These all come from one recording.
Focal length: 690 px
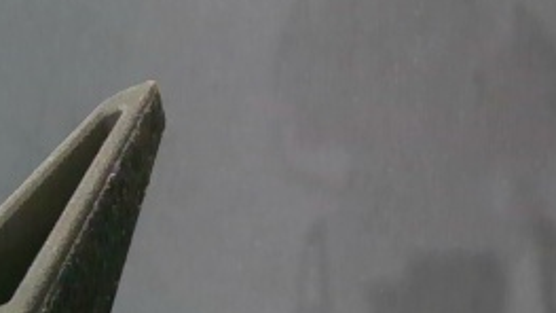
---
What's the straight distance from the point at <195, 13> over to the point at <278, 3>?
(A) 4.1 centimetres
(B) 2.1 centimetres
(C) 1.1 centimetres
A
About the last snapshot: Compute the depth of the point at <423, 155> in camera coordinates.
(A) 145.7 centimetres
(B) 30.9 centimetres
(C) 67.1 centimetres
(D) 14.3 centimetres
B
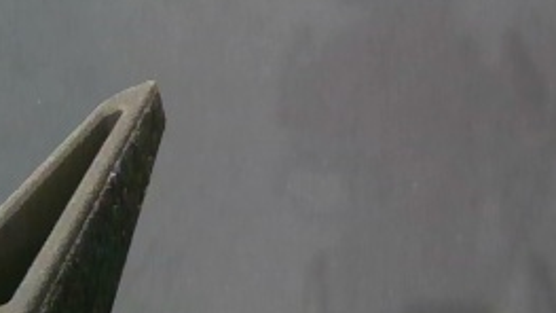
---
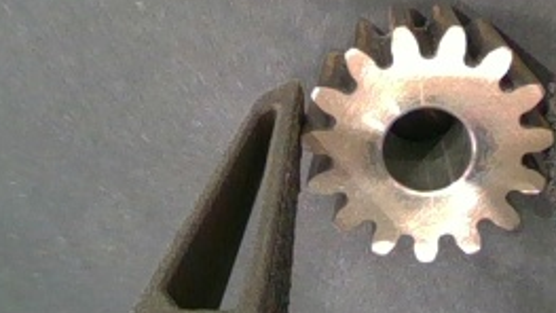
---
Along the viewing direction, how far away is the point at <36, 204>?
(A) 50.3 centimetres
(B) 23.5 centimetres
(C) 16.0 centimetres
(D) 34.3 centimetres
C
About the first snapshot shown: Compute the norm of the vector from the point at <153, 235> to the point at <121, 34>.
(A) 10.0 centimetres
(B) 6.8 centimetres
A
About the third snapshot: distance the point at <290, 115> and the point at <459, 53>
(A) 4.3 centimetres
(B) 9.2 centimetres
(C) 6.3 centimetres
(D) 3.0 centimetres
D
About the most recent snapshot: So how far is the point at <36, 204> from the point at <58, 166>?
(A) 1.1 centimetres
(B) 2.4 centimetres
A
